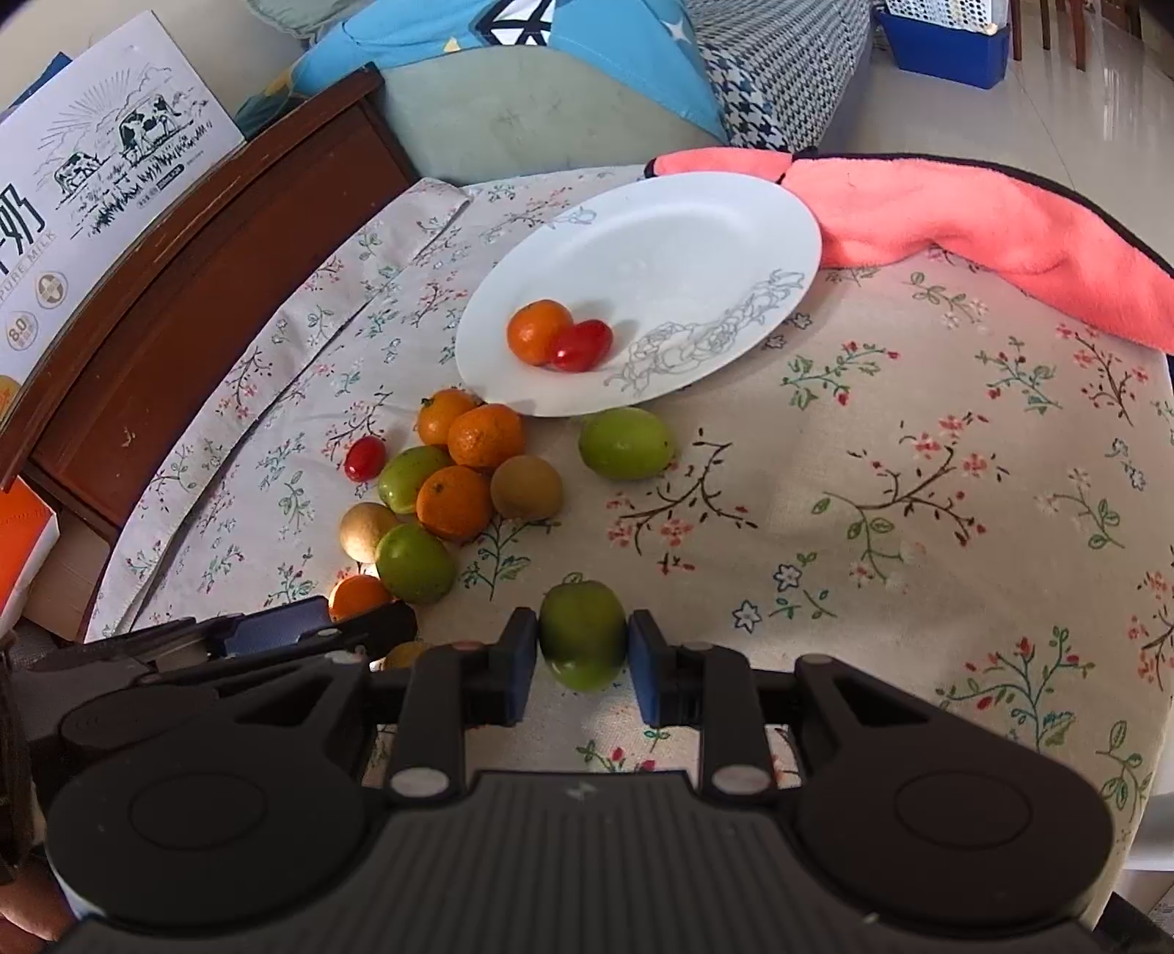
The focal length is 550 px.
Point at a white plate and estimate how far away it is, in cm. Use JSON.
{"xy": [690, 263], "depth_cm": 27.1}
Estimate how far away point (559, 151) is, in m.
0.417
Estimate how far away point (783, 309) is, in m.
0.207
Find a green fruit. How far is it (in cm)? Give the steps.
Position in the image: (621, 442)
Edge pixels: (579, 443), (674, 443)
Size in pixels = 674 - 579 = 95 px
Actual size: about 3.7 cm
Distance = focal length * actual size / size in pixels = 550 * 3.7 / 95 = 21.4 cm
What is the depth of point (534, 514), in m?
0.210
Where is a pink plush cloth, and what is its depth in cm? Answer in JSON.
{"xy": [878, 210], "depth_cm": 21.3}
